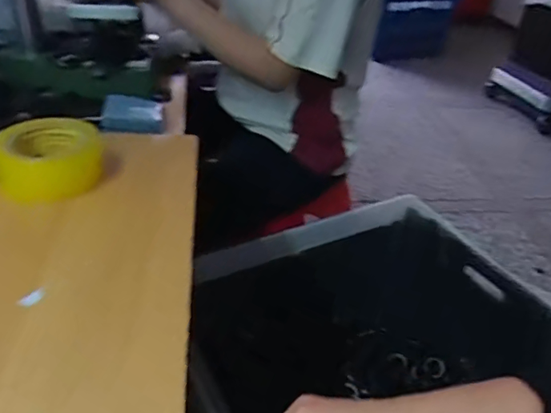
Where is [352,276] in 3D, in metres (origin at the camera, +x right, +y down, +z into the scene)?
(0.183, 0.167, 1.237)

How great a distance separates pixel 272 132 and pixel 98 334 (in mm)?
732

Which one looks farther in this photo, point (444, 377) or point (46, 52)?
point (444, 377)

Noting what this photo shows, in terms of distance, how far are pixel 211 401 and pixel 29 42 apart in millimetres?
648

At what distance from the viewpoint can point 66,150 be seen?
61.5 cm

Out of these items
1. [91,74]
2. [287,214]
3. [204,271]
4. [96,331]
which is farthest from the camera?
[287,214]

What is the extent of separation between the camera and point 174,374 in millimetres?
373

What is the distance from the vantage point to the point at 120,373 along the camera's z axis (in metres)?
0.38

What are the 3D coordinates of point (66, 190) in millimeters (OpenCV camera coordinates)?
(-229, -18, 560)

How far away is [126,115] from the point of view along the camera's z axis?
765 millimetres

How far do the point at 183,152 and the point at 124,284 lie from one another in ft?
0.82

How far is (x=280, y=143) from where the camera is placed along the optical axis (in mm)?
1087

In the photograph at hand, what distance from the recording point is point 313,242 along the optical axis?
3.850 ft

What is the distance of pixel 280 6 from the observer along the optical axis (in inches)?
38.38

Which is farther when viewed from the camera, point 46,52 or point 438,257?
point 438,257

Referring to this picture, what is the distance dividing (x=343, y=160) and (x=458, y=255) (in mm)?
372

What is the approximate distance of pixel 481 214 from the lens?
2.52 metres

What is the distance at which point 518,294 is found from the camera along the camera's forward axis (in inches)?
44.15

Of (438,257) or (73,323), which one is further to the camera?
(438,257)

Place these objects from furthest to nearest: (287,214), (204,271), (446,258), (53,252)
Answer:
1. (287,214)
2. (446,258)
3. (204,271)
4. (53,252)

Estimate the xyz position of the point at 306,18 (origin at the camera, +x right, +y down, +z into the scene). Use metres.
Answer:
(0.056, -0.343, 0.948)

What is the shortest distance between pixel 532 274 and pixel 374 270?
1143 mm

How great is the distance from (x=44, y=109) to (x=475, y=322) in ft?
3.31
